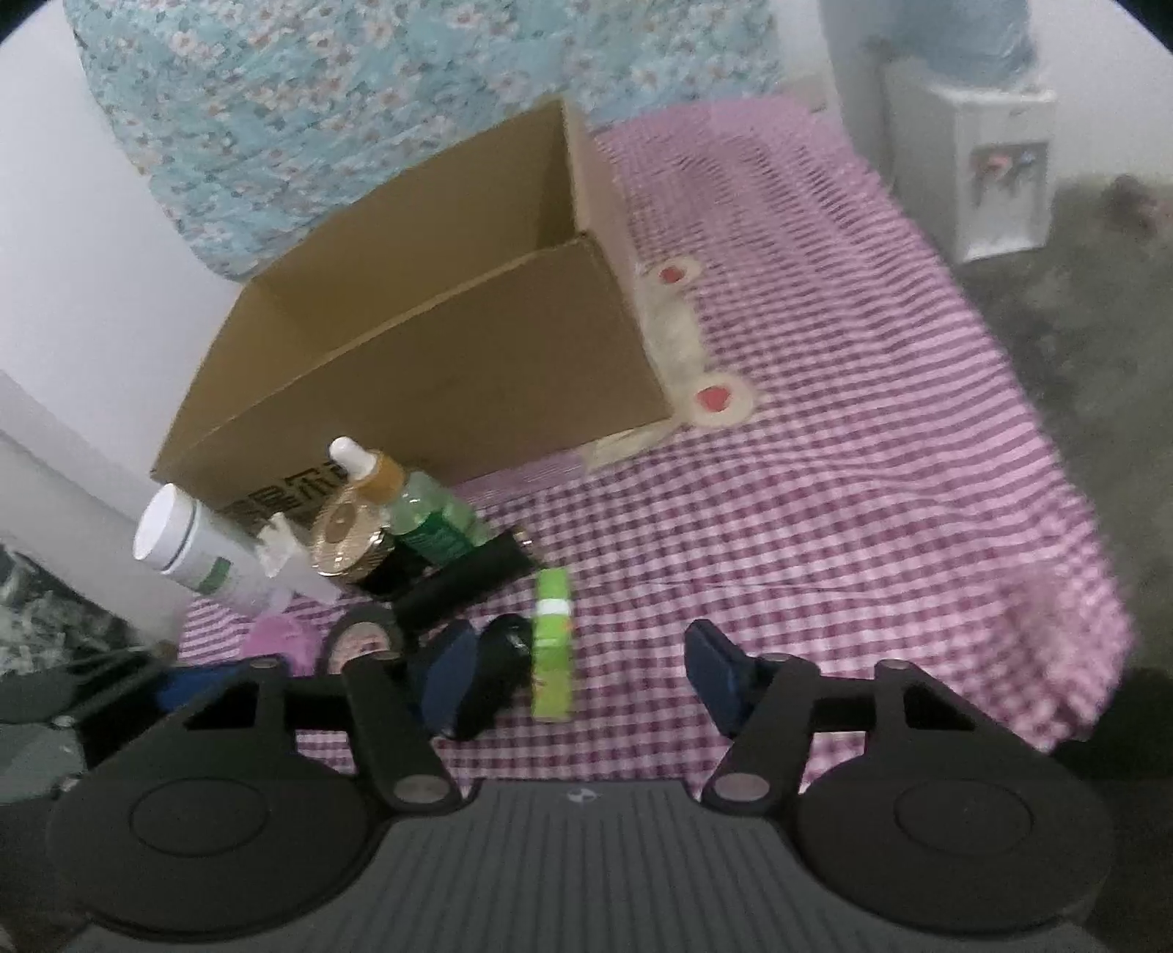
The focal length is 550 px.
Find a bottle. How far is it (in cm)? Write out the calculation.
Position in the image: (425, 517)
Opposite edges: (386, 524), (423, 473)
Size in the image = √((423 − 386)² + (524 − 473)²) = 63 px
Physical size ≈ 2.8 cm
Distance from the camera = focal length × physical size ÷ size in the image = 550 × 2.8 ÷ 63 = 24.4 cm
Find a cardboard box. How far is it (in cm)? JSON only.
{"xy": [454, 322], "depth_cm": 20.3}
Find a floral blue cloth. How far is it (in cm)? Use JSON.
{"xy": [258, 113], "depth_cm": 69.5}
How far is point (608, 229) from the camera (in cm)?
23.5
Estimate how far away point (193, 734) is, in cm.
5.6
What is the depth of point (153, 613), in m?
0.78
